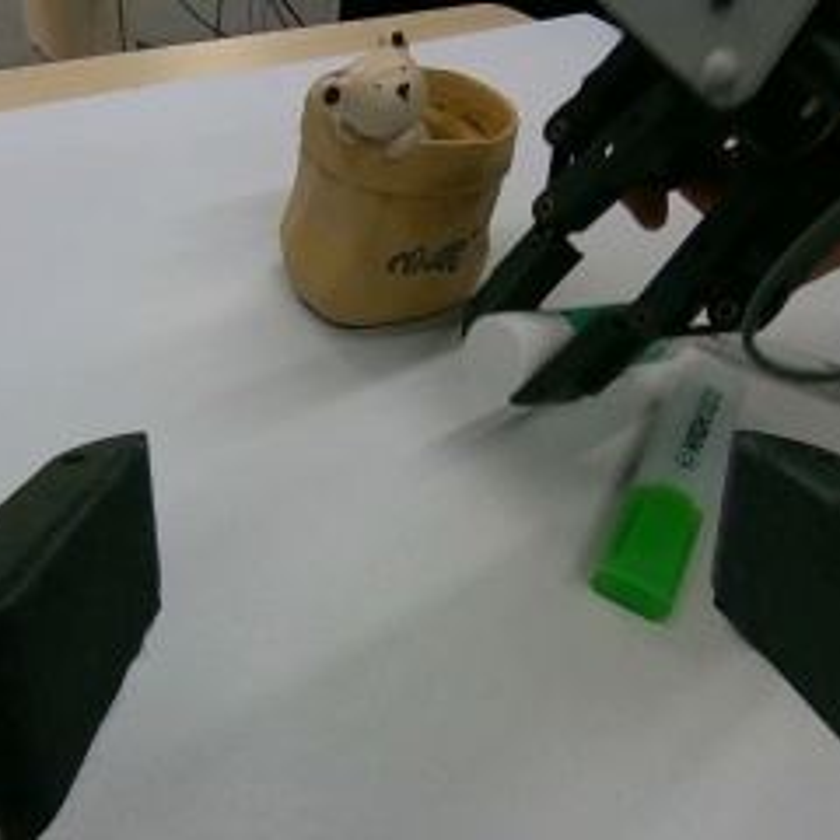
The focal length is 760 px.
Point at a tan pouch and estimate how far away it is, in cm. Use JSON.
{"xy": [397, 211], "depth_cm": 26.6}
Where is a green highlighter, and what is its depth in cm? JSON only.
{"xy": [666, 502], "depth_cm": 24.1}
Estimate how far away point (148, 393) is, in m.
0.26
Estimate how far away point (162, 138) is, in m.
0.39
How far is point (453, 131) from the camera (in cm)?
30.1
